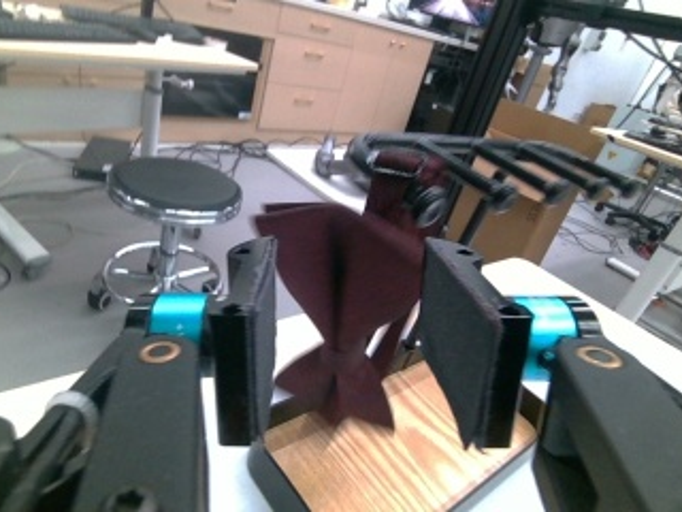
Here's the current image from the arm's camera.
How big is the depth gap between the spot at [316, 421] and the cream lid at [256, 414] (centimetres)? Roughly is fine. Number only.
Cream lid not visible.
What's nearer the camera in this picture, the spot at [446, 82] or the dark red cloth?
dark red cloth
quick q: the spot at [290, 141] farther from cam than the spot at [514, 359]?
Yep.
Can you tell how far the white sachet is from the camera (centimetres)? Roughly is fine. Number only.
Not in view.
